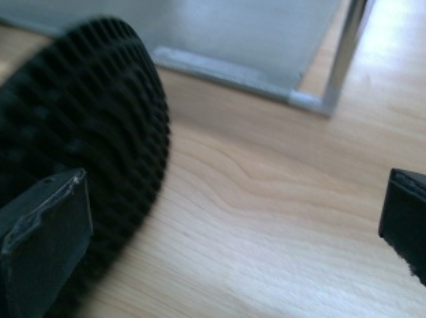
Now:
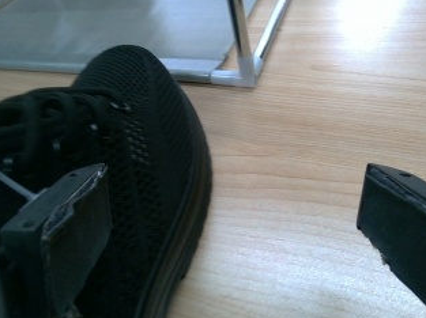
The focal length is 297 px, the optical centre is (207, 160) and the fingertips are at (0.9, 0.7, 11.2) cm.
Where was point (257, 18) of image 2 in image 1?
[331, 41]
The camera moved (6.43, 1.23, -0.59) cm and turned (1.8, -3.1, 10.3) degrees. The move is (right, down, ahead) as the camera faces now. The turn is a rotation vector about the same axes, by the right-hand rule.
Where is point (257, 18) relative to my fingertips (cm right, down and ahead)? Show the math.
Match in image 1: (331, 41)
Lens distortion: small
With the camera's turn undone = (331, 41) rotated by (-1.8, 3.1, -10.3) degrees = (326, 27)
Shift in x = 326 - 257 = 69 px
Pixels from centre = 326 - 207 = 119 px
Depth = (focal length * move right - pixels from centre * move ahead) / shift = (297 * 6.43 - 119 * (-0.59)) / 69 = (1909.71 - (-70.21)) / 69 = 1979.92 / 69 = 28.7 cm
Right of the camera = (x - centre x) * depth / focal length = (257 - 207) * 28.7 / 297 = 4.8 cm
Down from the camera = (y - centre y) * depth / focal length = (18 - 160) * 28.7 / 297 = -13.7 cm
From the fingertips = (right, down, depth) - fingertips = (4.8, -13.7, 28.7) - (0.9, 0.7, 11.2) = (3.9, -14.4, 17.5) cm
If I closed now, would that point be between the fingertips? no
